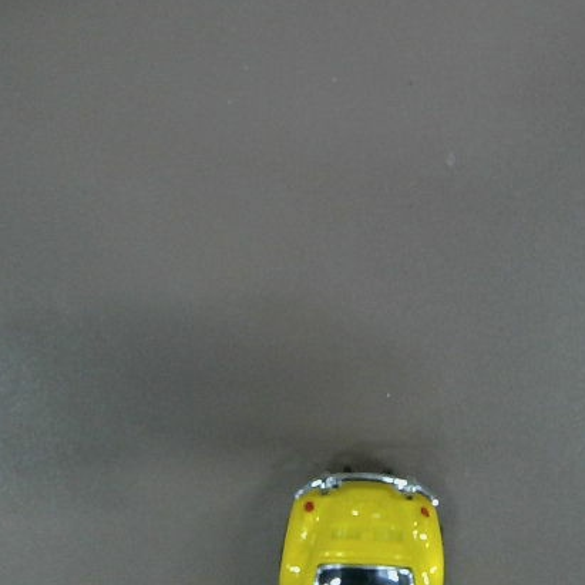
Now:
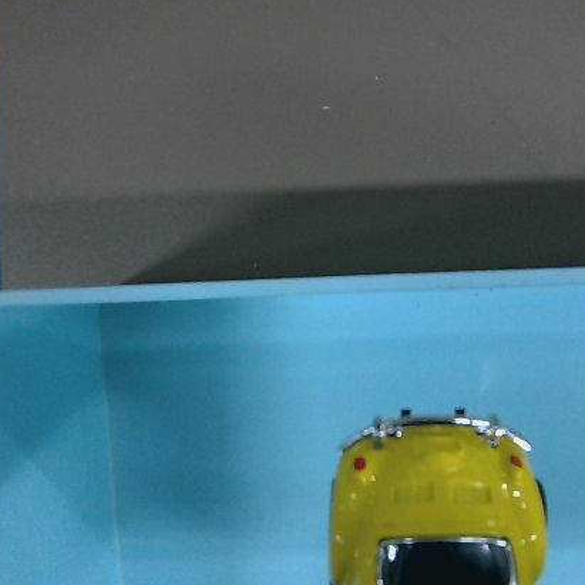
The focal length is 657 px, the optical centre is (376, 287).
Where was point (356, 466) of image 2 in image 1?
moved
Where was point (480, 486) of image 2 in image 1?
moved
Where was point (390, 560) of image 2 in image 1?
moved
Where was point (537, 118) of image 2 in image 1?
out of view
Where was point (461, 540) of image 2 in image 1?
moved
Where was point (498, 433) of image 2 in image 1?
moved
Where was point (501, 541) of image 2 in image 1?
moved
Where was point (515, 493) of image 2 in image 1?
moved
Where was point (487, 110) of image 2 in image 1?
out of view
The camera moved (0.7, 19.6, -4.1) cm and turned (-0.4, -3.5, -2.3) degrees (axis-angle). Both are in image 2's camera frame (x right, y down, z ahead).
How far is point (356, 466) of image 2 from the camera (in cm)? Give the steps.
In image 1: it moved, so can't triangulate
Depth by eye ~ 13.2 cm
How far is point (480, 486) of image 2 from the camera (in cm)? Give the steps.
In image 1: it moved, so can't triangulate
Depth by eye ~ 12.4 cm
